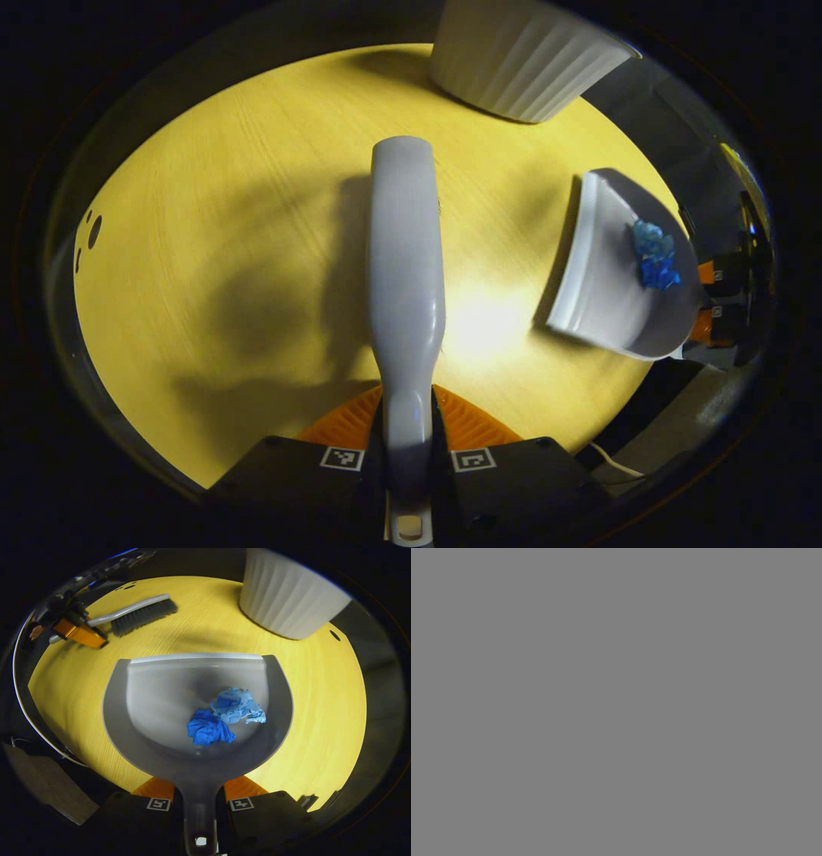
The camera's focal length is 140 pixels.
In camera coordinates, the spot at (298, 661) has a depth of 19.5 centimetres.
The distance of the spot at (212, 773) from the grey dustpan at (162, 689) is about 11.6 centimetres.
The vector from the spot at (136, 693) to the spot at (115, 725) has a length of 5.4 centimetres.
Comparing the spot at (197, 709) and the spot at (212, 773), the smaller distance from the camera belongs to the spot at (212, 773).
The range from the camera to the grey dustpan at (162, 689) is 15.4 centimetres.
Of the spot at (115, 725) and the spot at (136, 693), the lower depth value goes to the spot at (115, 725).
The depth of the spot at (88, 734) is 15.1 centimetres.
